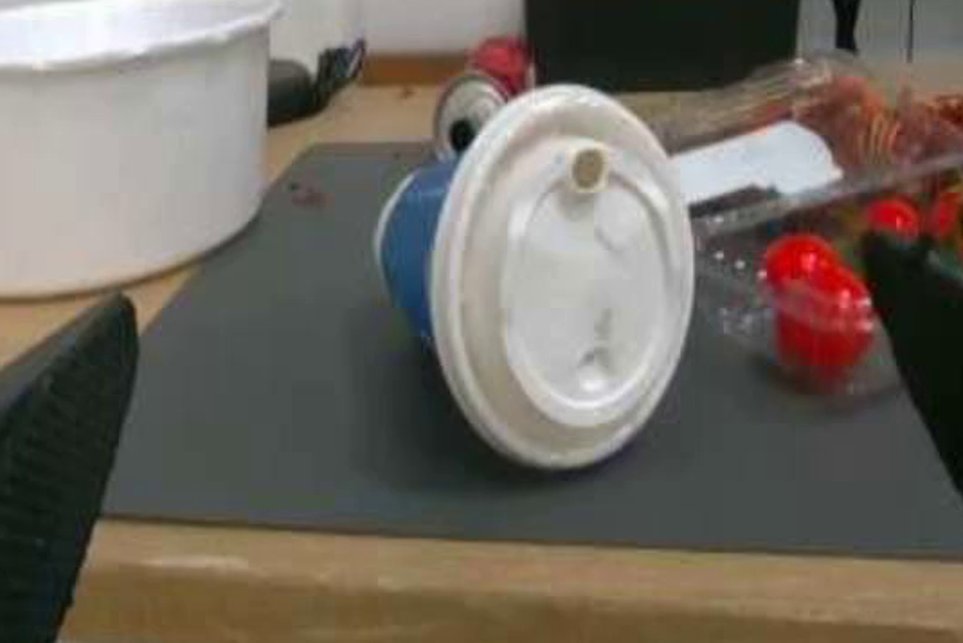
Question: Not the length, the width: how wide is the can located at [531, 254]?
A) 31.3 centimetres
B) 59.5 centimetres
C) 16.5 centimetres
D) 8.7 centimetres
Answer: D)

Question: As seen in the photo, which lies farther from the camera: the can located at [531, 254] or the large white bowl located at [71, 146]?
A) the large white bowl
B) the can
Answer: A)

